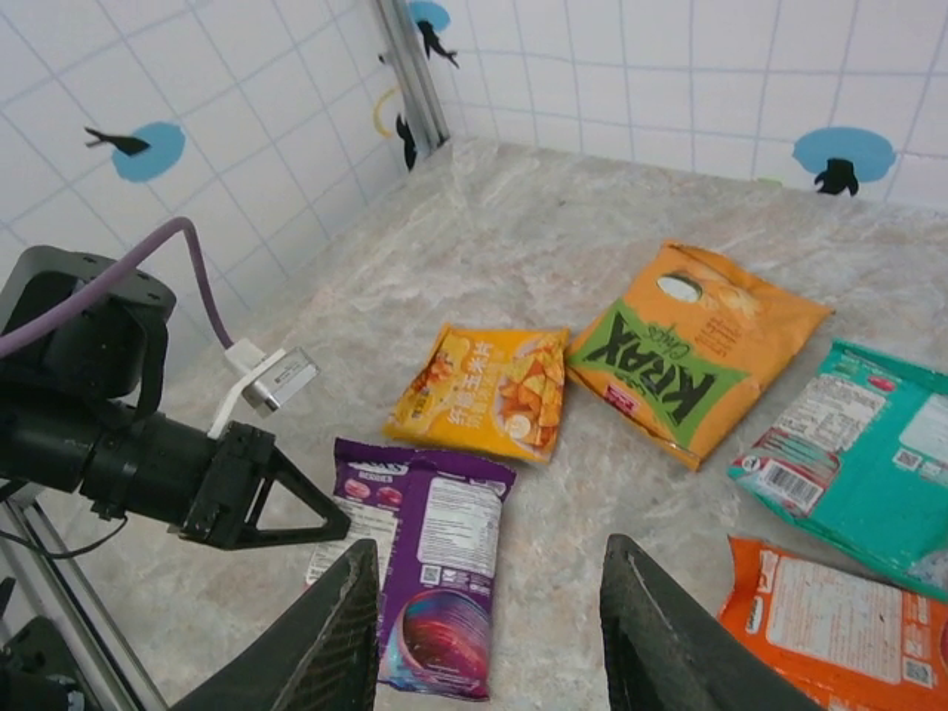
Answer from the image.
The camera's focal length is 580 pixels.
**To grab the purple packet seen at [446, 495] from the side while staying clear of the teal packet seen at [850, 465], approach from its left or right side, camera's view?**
Left

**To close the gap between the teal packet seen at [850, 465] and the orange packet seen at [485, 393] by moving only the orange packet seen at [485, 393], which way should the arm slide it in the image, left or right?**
Right

